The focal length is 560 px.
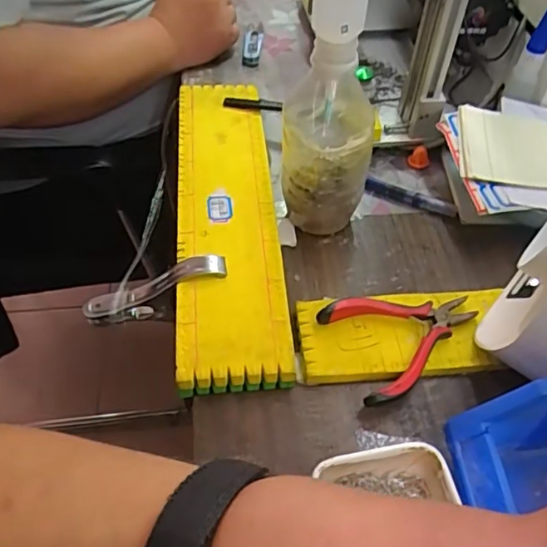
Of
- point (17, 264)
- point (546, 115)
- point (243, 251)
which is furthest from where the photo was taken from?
point (17, 264)

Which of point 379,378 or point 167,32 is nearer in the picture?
point 379,378

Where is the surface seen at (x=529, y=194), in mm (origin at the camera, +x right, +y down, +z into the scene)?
(212, -65, 457)

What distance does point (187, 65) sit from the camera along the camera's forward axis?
2.129 feet

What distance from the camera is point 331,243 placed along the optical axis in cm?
48.1

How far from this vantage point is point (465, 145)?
1.593 feet

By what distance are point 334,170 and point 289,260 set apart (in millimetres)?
87

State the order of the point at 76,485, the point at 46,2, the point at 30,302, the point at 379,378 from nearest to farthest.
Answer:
the point at 76,485
the point at 379,378
the point at 46,2
the point at 30,302

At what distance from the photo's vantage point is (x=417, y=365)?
1.248 ft

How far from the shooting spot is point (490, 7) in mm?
529

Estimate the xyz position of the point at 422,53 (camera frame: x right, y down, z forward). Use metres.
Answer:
(0.130, -0.191, 0.488)

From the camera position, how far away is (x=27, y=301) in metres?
1.288

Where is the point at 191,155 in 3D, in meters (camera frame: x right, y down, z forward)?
(-0.075, -0.108, 0.516)

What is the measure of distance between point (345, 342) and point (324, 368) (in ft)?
0.091

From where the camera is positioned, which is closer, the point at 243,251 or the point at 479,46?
the point at 243,251

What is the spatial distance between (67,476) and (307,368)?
0.205 meters

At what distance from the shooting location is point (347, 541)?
150 mm

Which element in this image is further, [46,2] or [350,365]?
[46,2]

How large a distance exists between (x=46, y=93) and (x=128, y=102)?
128mm

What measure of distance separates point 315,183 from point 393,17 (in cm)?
36.5

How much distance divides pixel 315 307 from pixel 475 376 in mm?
125

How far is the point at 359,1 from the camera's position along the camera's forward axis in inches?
13.71

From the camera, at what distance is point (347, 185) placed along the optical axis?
441mm
